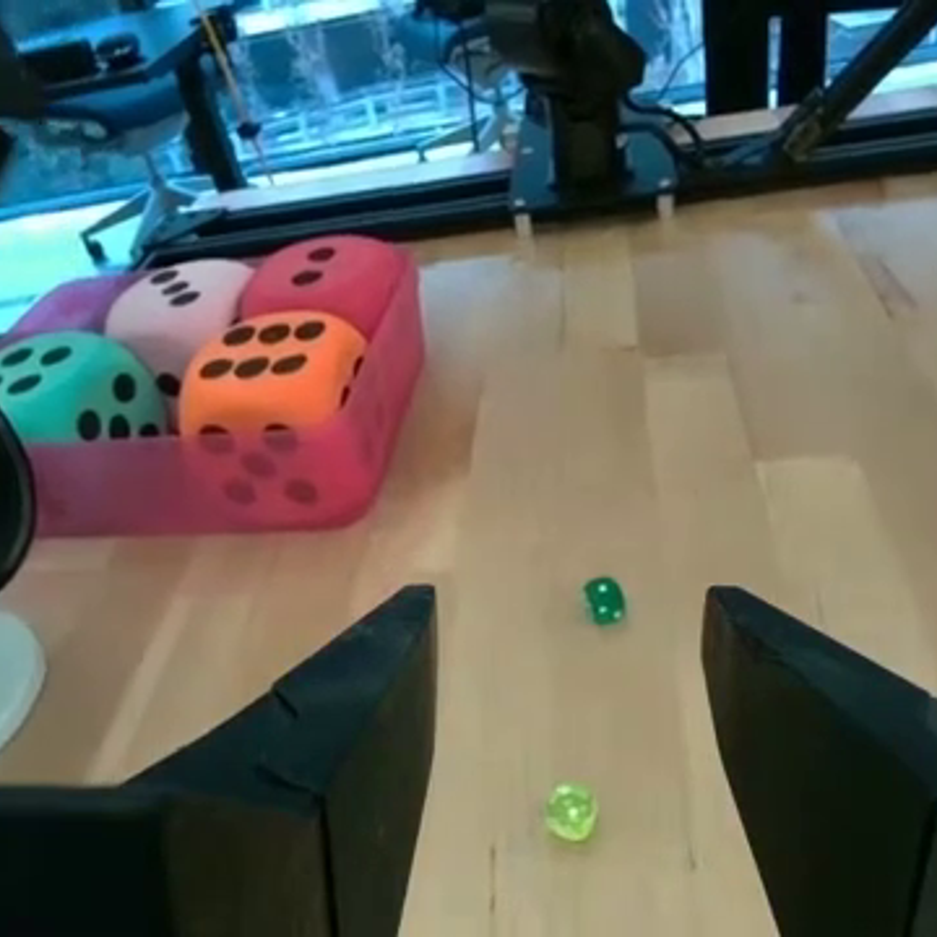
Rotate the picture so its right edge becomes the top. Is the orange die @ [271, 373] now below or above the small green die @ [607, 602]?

Below

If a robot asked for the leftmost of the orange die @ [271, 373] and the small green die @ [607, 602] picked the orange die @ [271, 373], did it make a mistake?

No

